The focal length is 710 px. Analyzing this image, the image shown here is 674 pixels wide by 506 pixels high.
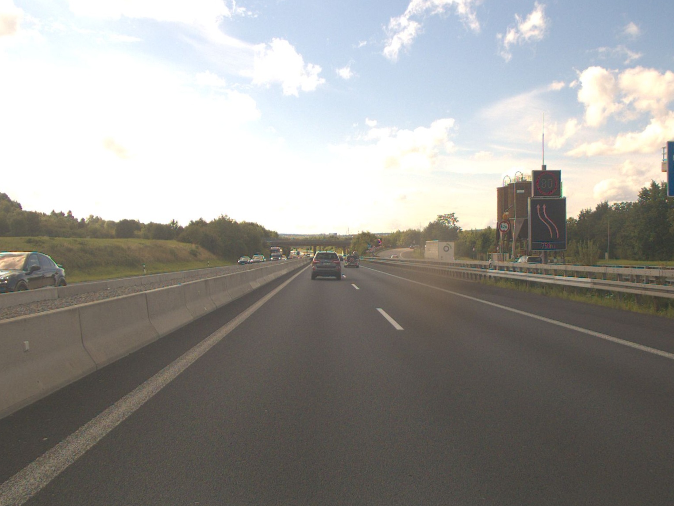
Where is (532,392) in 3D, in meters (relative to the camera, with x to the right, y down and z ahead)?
(2.21, 1.50, 8.04)

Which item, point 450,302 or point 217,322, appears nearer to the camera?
point 217,322

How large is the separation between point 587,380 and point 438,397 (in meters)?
2.23

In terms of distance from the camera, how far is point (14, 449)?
563cm

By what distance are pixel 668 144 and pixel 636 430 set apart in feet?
149

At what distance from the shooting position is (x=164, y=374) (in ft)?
30.2

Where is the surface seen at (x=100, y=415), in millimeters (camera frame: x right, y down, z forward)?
(-2218, 1456, 6757)

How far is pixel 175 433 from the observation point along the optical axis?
6.21 metres

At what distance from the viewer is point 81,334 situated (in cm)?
917

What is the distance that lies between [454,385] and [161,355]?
183 inches

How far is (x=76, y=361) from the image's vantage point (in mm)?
8706

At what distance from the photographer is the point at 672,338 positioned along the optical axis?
13.4 m

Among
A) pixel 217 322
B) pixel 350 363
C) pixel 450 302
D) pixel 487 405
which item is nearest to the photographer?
pixel 487 405

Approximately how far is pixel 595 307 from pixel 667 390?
1390 centimetres

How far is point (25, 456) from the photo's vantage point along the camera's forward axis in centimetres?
551

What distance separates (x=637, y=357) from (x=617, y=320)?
258 inches

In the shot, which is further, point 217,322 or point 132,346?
point 217,322

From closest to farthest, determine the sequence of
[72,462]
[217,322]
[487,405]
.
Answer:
[72,462] → [487,405] → [217,322]

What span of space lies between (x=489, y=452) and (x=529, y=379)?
136 inches

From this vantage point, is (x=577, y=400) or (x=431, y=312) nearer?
(x=577, y=400)

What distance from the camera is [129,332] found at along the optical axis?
11227 mm

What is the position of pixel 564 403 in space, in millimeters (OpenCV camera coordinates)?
(2378, 1501, 7436)

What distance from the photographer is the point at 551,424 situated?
662 centimetres
